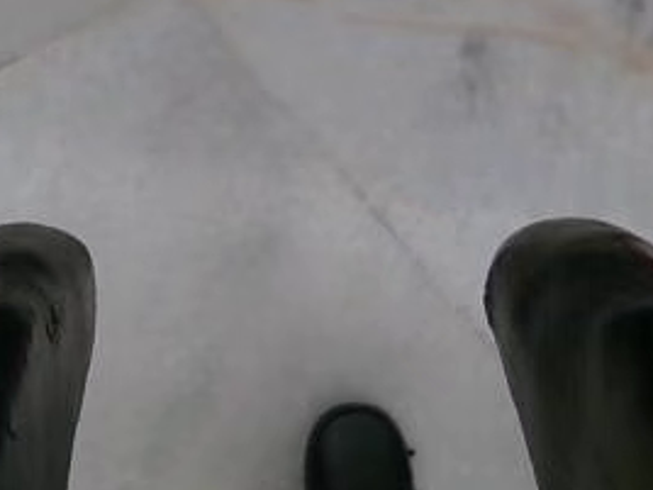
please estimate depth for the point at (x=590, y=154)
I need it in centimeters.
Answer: Approx. 67.7 cm
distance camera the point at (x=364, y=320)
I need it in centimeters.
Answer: Approx. 66.6 cm
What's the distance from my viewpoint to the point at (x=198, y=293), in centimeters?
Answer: Approx. 65.9 cm
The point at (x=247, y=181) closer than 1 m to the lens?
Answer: Yes
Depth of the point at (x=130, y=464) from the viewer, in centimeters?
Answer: Approx. 65.5 cm
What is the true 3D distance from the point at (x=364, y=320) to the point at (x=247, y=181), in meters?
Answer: Approx. 0.120 m
